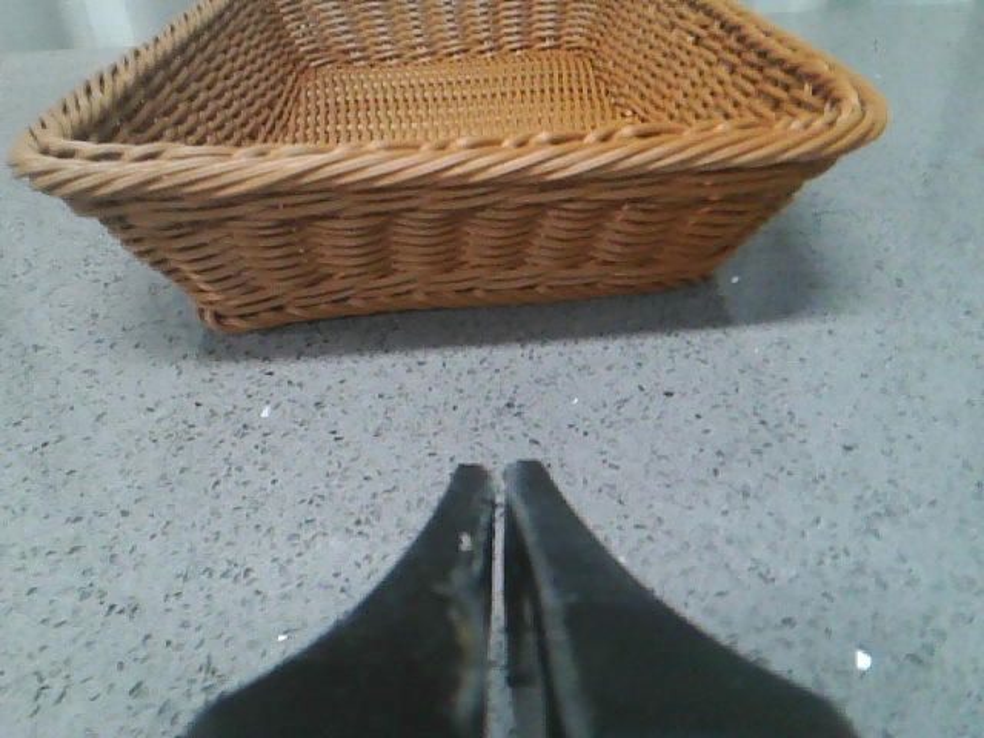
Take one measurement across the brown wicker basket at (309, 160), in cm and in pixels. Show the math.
Real size ~ 21.3 cm
Edges: (13, 165), (831, 165)
Size in the image = 831 - 13 = 818 px
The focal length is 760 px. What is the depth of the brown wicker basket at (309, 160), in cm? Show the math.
Depth = focal length * real size / size in the image = 760 * 21.3 / 818 = 19.8 cm
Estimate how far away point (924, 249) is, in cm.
27.7
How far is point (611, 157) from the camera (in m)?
0.189
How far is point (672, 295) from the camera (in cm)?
25.5
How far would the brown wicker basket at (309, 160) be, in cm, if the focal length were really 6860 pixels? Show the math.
Depth = focal length * real size / size in the image = 6860 * 21.3 / 818 = 178.6 cm
